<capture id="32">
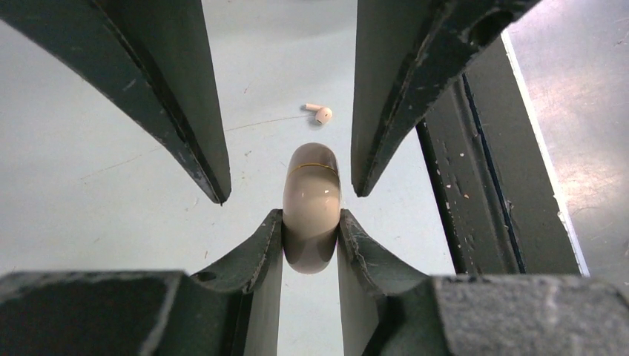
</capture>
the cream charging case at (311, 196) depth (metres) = 0.116
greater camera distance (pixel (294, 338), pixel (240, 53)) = pixel (240, 53)
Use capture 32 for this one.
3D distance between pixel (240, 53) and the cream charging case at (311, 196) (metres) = 0.290
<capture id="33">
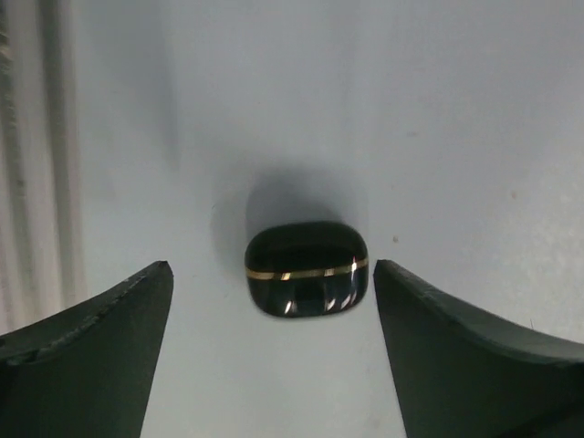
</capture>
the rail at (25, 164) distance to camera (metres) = 0.164
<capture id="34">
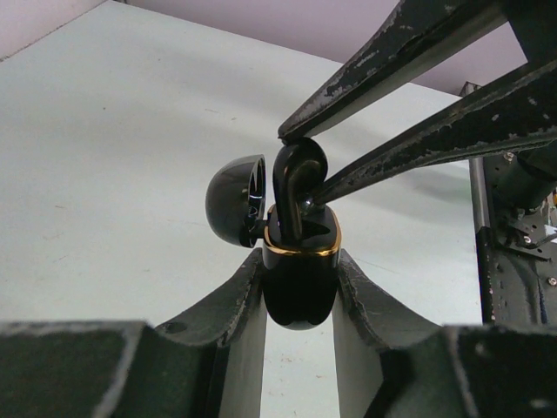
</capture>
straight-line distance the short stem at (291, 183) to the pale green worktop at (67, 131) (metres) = 0.489
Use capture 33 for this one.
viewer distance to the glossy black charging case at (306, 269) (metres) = 0.163
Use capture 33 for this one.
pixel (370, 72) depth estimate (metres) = 0.153
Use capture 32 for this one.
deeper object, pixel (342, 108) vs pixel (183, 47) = pixel (342, 108)
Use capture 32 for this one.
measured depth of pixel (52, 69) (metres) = 0.339
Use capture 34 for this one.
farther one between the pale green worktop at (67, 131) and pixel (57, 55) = pixel (57, 55)
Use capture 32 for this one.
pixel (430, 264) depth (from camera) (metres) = 0.325
